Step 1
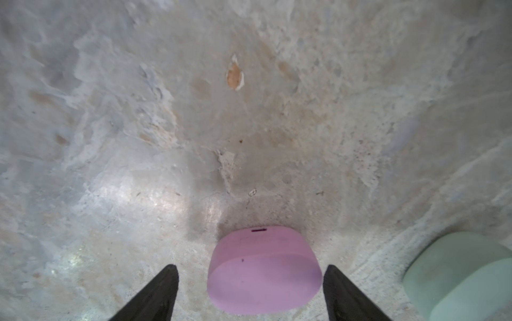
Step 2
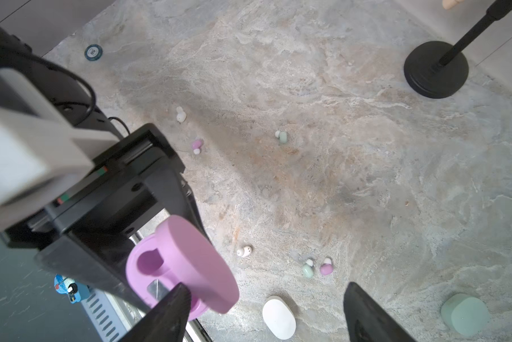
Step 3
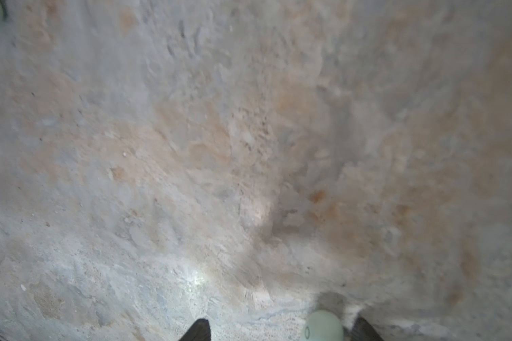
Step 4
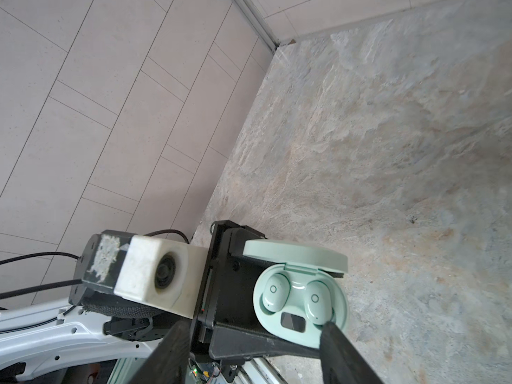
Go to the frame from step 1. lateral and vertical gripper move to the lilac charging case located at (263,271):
9 mm to the right, 8 mm up.
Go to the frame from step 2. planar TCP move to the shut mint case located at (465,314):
316 mm to the right, 209 mm down.
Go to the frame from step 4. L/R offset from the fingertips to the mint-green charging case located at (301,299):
32 mm to the right.
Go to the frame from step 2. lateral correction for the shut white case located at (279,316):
Right.
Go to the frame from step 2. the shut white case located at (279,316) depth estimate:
302 mm.
